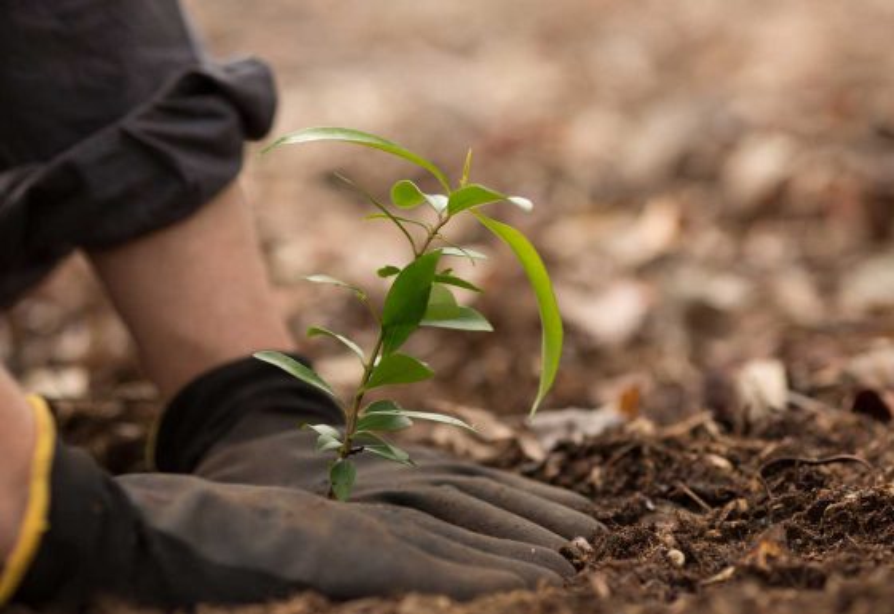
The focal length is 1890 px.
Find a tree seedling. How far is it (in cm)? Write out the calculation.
Location: (412, 307)
Edge pixels: (345, 498), (470, 153)
Apparent span = sqrt((470 - 345)^2 + (498 - 153)^2) = 367 px
True span ≈ 14.9 cm
Distance = focal length * true span / apparent span = 1890 * 14.9 / 367 = 76.7 cm
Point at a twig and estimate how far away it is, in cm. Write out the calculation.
Location: (813, 461)
Edge pixels: (760, 466), (866, 460)
Apparent span = sqrt((866 - 760)^2 + (466 - 460)^2) = 106 px
True span ≈ 4.8 cm
Distance = focal length * true span / apparent span = 1890 * 4.8 / 106 = 85.6 cm
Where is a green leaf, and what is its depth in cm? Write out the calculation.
Location: (541, 302)
Edge pixels: (506, 224), (551, 386)
Apparent span = sqrt((551 - 506)^2 + (386 - 224)^2) = 168 px
True span ≈ 6.7 cm
Distance = focal length * true span / apparent span = 1890 * 6.7 / 168 = 75.4 cm
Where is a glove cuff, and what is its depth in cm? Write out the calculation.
Location: (232, 409)
Edge pixels: (149, 442), (310, 386)
Apparent span = sqrt((310 - 149)^2 + (442 - 386)^2) = 170 px
True span ≈ 8.3 cm
Distance = focal length * true span / apparent span = 1890 * 8.3 / 170 = 92.3 cm
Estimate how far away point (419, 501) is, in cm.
79.8
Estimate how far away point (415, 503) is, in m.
0.80
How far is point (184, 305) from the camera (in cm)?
96.1
